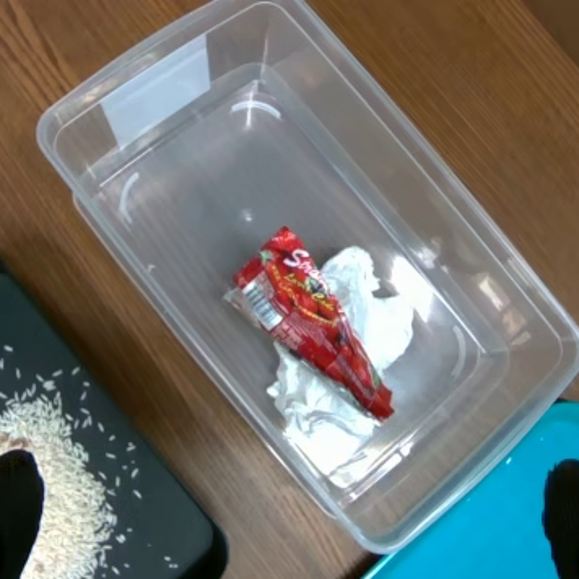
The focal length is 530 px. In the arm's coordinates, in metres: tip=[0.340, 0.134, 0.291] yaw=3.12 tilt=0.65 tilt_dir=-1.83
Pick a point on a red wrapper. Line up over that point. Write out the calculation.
Red wrapper: pixel (282, 295)
Spot straight below the gripper: (223, 411)
Gap right in the image ≈ 0.031 m
Gap up in the image ≈ 0.076 m
Image right, in the arm's axes = (cos(yaw), sin(yaw)) = (cos(3.12), sin(3.12)) = (-1.000, 0.022)
Image up, in the arm's axes = (-sin(yaw), cos(yaw)) = (-0.022, -1.000)
Move = gap right · image right + gap up · image up = 0.031 · (-1.000, 0.022) + 0.076 · (-0.022, -1.000) = (-0.033, -0.075) m
Target = tip + move = (0.340, 0.134) + (-0.033, -0.075) = (0.307, 0.059) m
Length of the move = √((-0.033)² + (-0.075)²) = 0.082 m
Lined up to begin with (within 0.02 m)? 0.082 ≥ 0.02, so no
